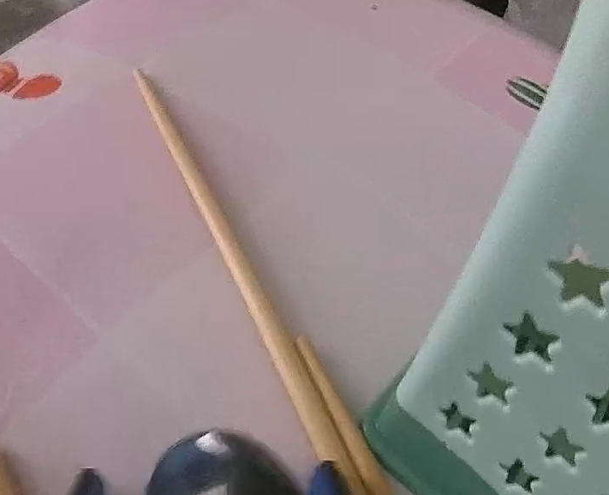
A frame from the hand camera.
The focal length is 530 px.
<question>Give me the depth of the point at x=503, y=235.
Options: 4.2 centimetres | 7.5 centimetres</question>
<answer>7.5 centimetres</answer>
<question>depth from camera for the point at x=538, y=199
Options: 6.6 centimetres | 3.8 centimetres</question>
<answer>6.6 centimetres</answer>
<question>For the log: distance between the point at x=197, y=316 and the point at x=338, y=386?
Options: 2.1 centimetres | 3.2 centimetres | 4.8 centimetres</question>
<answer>4.8 centimetres</answer>
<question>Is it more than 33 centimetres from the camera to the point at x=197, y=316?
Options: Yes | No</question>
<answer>No</answer>
